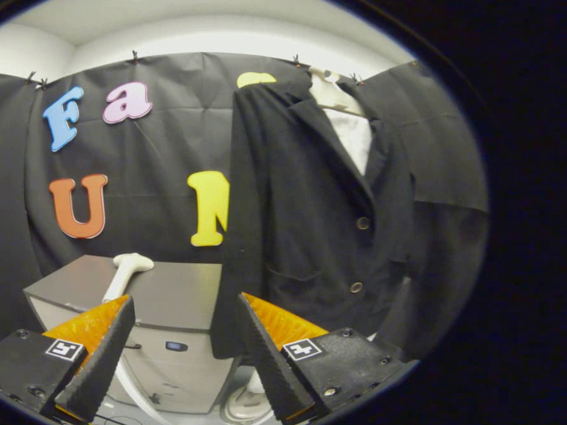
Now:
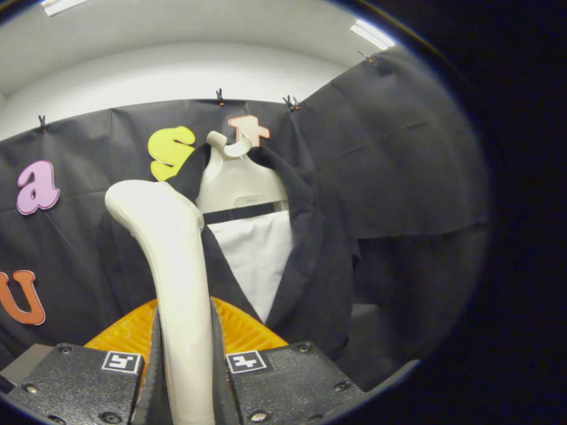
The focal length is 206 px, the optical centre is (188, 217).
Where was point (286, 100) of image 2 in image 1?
[352, 76]
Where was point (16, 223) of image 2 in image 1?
[97, 132]
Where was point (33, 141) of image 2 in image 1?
[125, 69]
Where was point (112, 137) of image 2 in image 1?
[204, 71]
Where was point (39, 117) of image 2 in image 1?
[133, 51]
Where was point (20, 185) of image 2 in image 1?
[109, 100]
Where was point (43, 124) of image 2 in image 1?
[136, 57]
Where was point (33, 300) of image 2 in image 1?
[96, 208]
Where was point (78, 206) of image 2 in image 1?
[168, 117]
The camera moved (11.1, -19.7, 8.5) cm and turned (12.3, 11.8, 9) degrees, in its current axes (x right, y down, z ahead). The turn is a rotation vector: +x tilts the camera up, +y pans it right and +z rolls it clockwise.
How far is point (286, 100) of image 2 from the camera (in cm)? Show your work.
Same point in image 1: (352, 76)
Lens distortion: too large to triangulate
Estimated depth: about 85.2 cm
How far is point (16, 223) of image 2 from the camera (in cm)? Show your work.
Same point in image 1: (97, 132)
Lens distortion: too large to triangulate
Estimated depth: about 55.8 cm
